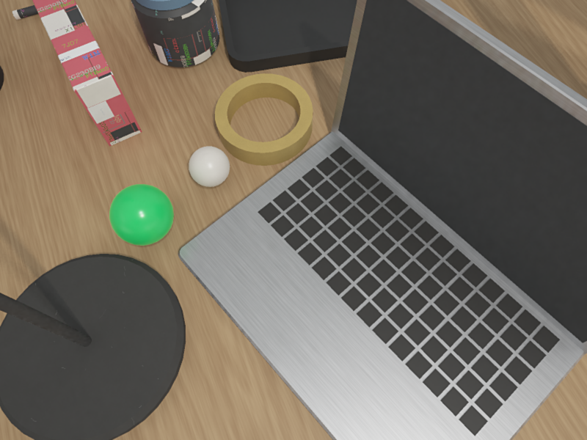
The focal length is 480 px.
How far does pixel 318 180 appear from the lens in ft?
1.562

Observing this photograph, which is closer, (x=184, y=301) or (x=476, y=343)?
(x=476, y=343)

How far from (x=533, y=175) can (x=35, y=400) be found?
417mm

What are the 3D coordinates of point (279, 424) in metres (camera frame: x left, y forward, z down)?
(0.011, 0.394, 0.166)

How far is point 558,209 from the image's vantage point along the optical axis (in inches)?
13.33

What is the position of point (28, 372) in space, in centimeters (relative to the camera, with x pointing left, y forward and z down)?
(21.8, 39.8, 12.6)

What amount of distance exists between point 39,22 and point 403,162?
480mm

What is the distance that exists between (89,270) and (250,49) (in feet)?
1.008

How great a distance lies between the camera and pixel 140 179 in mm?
496

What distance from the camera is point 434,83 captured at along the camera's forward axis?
358 millimetres

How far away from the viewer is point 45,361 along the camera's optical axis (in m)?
0.402

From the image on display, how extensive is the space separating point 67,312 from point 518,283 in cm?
39.0

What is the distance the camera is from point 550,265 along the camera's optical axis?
1.230 feet

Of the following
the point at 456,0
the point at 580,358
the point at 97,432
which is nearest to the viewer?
the point at 97,432

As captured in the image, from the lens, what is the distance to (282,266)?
44.0 centimetres

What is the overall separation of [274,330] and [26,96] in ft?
1.282

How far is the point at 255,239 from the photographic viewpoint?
0.452 m

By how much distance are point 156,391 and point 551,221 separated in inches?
12.96

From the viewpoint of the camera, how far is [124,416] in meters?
0.382

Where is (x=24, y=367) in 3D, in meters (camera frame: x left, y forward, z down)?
(0.222, 0.400, 0.122)

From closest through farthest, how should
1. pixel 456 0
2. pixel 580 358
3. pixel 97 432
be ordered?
pixel 97 432 < pixel 580 358 < pixel 456 0
